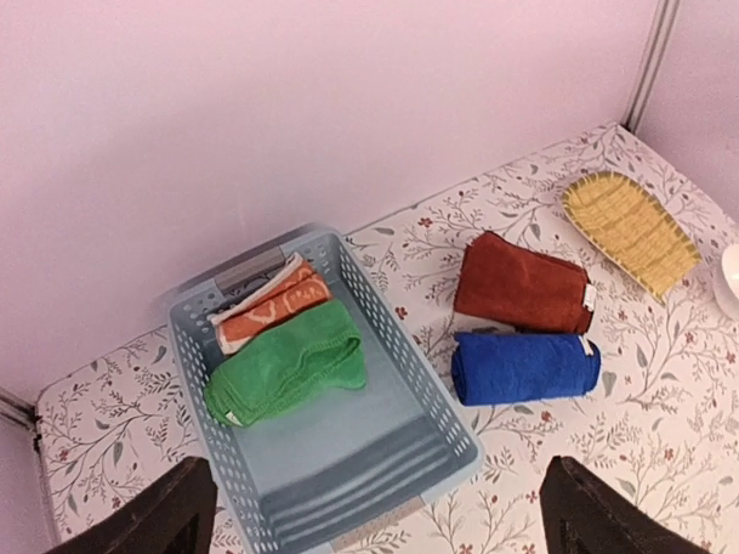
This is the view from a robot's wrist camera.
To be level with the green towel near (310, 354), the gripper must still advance 25.1 cm.
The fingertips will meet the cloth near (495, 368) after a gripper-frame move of 11.1 cm to the right, 15.5 cm down and 23.9 cm forward.
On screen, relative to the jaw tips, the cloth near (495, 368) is higher.
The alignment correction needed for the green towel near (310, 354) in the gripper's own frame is 6.5 cm to the left and 14.5 cm down.
